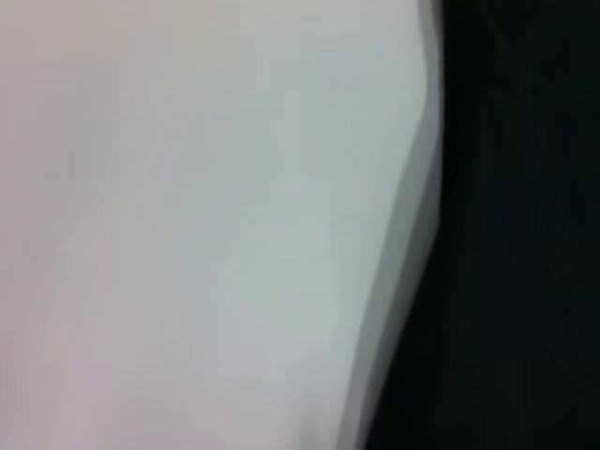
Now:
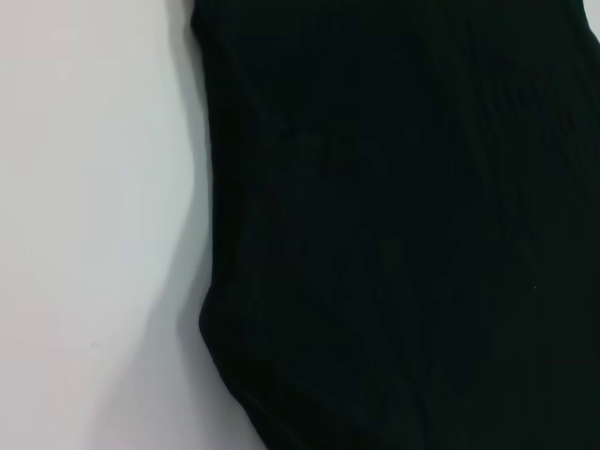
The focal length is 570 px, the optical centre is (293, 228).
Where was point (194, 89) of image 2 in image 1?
[429, 16]
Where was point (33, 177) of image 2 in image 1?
[308, 71]
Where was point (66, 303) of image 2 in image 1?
[329, 179]
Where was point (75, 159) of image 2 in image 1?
[338, 62]
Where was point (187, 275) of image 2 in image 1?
[417, 178]
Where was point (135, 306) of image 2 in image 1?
[378, 195]
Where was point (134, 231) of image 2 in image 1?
[378, 131]
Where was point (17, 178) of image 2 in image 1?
[297, 69]
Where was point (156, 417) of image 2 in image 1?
[391, 291]
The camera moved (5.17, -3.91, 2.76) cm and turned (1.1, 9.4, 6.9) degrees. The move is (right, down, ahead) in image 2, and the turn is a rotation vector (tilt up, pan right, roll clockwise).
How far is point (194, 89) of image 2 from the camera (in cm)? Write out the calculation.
Match in image 1: (429, 16)
Lens distortion: small
With the camera's turn undone = (429, 16) rotated by (-1.1, -9.4, -6.9) degrees = (308, 24)
Disparity in x = 308 − 194 = 114 px
Pixels from centre = 308 − 293 = 15 px
Depth = (focal length × move right − pixels from centre × move ahead) / disparity = (570 × 5.17 − 15 × 2.76) / 114 = (2946.9 − 41.4) / 114 = 2905.5 / 114 = 25.5 cm
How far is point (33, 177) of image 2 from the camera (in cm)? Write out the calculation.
Match in image 1: (308, 71)
Lens distortion: small
With the camera's turn undone = (308, 71) rotated by (-1.1, -9.4, -6.9) degrees = (196, 86)
Disparity in x = 196 − 33 = 163 px
Pixels from centre = 196 − 293 = -97 px
Depth = (focal length × move right − pixels from centre × move ahead) / disparity = (570 × 5.17 − (-97) × 2.76) / 163 = (2946.9 − (-267.72)) / 163 = 3214.62 / 163 = 19.7 cm
